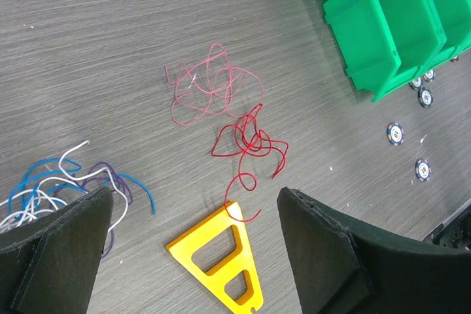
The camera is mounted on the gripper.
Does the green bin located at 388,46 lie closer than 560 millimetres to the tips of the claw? yes
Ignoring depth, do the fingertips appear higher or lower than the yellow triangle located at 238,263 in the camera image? The fingertips are higher in the camera image.
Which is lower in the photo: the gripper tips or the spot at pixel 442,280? In the photo, the spot at pixel 442,280 appears lower than the gripper tips.
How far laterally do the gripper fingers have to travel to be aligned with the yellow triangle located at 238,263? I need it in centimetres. Looks like 4.2 centimetres to the right.
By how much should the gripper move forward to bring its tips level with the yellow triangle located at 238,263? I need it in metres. Close to 0.035 metres.
